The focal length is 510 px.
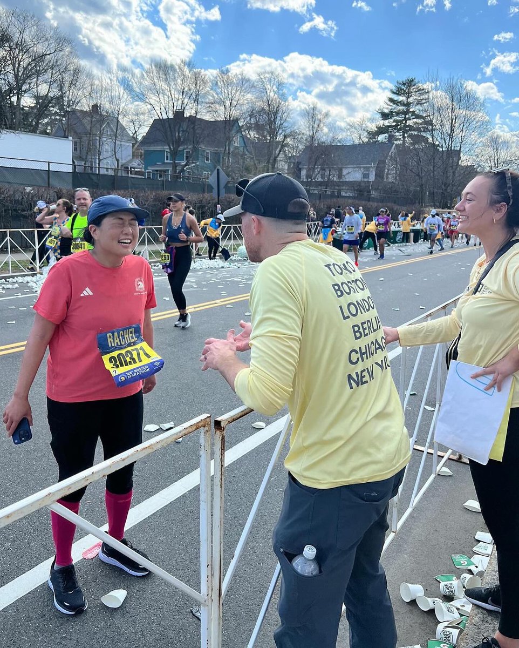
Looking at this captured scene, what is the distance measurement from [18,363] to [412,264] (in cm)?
1506

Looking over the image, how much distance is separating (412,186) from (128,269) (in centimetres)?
5592

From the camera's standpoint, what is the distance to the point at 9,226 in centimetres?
1706

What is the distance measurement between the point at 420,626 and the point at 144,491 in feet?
6.20

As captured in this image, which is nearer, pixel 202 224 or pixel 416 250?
pixel 202 224

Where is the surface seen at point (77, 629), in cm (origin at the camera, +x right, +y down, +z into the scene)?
(-83, 139, 233)

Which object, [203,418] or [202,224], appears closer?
[203,418]

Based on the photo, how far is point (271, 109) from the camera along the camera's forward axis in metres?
48.4

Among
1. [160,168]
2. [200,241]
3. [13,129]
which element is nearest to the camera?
[200,241]

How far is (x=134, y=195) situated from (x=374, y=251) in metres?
10.9

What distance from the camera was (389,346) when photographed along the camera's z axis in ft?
23.1

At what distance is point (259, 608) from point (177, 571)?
1.57 ft

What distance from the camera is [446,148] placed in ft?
163

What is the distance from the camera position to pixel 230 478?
3.65 metres

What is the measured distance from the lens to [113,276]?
2.56 m

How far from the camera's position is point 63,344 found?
2.44 m

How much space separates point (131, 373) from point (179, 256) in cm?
518

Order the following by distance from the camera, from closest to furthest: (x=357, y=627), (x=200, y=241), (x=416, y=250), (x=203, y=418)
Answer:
(x=203, y=418)
(x=357, y=627)
(x=200, y=241)
(x=416, y=250)

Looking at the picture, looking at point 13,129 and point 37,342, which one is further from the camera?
point 13,129

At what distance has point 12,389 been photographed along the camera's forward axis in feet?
16.9

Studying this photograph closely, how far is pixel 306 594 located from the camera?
150cm

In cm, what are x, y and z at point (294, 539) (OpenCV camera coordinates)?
(10, 64, 151)

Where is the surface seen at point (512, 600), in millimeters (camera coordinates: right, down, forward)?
(1010, 1105, 2041)
